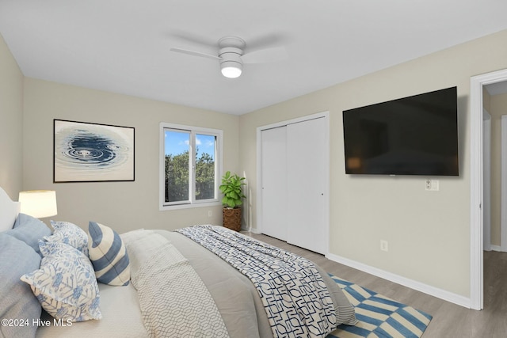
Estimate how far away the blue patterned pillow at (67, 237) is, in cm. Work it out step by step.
Opposite edges: (43, 238), (88, 255)
Real size: about 33.3 cm
Size in pixels = sqrt((88 - 43)^2 + (255 - 238)^2) = 48 px
Focal length: about 250 px
Depth = focal length * real size / size in pixels = 250 * 33.3 / 48 = 173.4 cm
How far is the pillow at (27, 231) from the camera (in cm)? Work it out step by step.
Opposite edges: (4, 231), (39, 253)
Real size: about 26.8 cm
Size in pixels = sqrt((39 - 4)^2 + (253 - 231)^2) = 41 px
Depth = focal length * real size / size in pixels = 250 * 26.8 / 41 = 163.4 cm
